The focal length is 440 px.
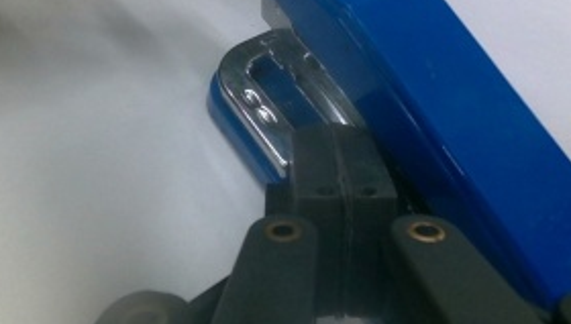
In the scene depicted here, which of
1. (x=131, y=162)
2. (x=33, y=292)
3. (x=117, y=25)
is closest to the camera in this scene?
(x=33, y=292)

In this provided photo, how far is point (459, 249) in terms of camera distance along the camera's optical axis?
0.201 feet

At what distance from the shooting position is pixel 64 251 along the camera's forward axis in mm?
117

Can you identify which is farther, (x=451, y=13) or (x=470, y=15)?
(x=470, y=15)

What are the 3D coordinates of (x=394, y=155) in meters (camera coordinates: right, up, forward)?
(0.020, 0.001, 0.083)

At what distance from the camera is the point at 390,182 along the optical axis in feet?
0.245

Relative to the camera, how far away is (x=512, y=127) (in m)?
0.084

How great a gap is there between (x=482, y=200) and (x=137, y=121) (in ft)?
0.341

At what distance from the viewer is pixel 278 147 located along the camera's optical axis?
111mm

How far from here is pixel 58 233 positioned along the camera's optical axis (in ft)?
0.394

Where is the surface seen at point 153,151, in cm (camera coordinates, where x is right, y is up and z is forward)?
(-4.0, 0.3, 13.4)

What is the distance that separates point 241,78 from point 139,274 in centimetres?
6.0

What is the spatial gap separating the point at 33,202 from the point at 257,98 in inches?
2.72

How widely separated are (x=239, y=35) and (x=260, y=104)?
5.1cm

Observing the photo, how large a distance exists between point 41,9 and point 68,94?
0.165 feet

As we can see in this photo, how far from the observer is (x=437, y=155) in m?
0.082

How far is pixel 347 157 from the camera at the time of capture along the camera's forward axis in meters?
0.083

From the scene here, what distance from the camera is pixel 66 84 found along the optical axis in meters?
0.148

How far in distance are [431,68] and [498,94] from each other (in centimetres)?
1.4

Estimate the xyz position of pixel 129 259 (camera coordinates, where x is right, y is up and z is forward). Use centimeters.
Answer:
(-4.0, -2.5, 11.6)

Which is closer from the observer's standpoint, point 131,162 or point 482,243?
point 482,243

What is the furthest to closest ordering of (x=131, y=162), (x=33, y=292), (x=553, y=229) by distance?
(x=131, y=162)
(x=33, y=292)
(x=553, y=229)

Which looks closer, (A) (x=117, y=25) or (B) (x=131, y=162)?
(B) (x=131, y=162)
